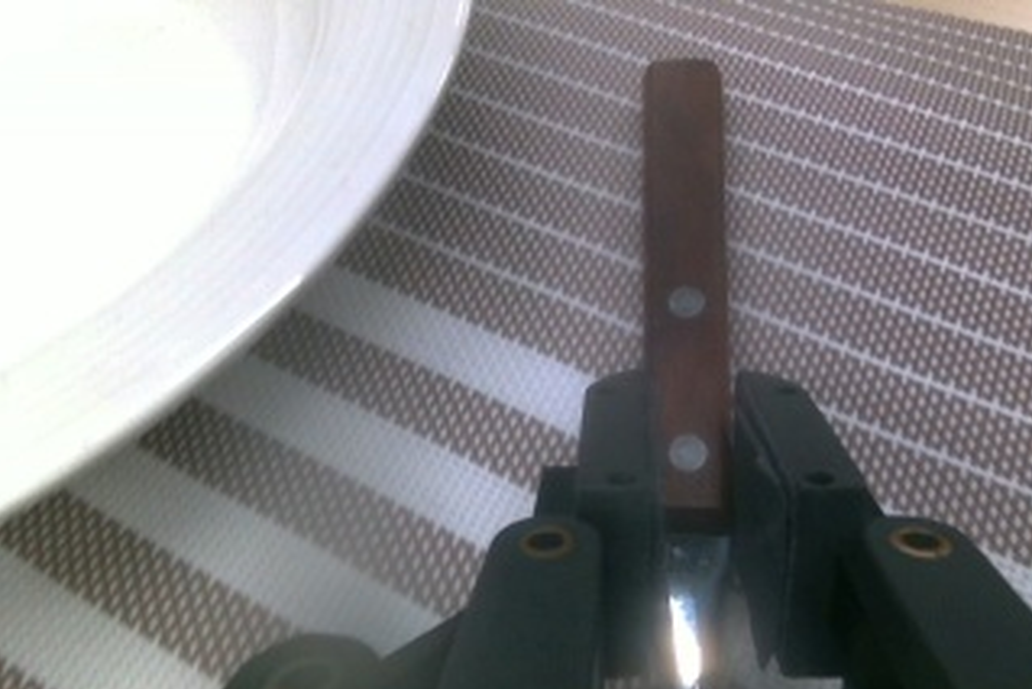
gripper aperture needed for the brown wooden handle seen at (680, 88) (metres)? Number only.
0.012
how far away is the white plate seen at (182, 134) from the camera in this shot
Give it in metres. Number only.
0.141
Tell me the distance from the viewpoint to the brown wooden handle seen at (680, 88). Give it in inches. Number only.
5.3
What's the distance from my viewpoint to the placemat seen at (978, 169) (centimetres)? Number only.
14.2
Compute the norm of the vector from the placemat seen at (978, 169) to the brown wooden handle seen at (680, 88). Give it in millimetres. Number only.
63
